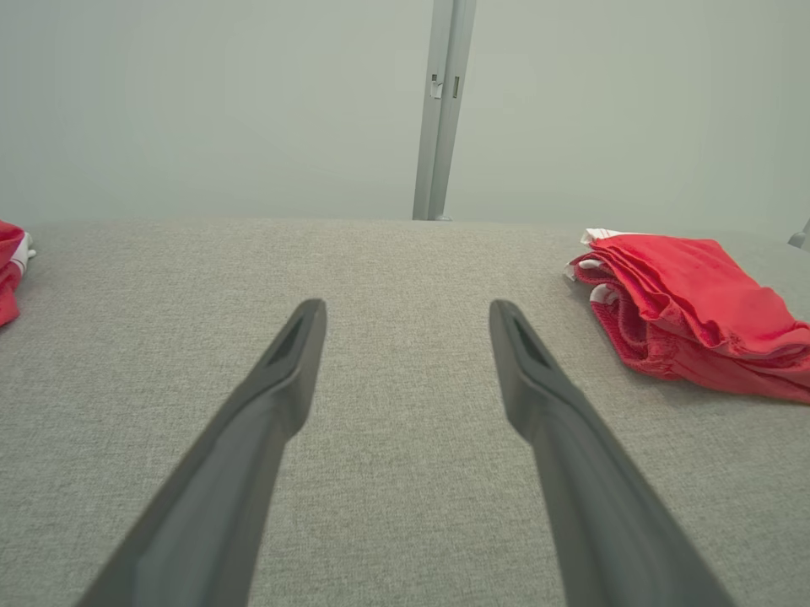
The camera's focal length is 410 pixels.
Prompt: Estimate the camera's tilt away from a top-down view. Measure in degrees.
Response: 52

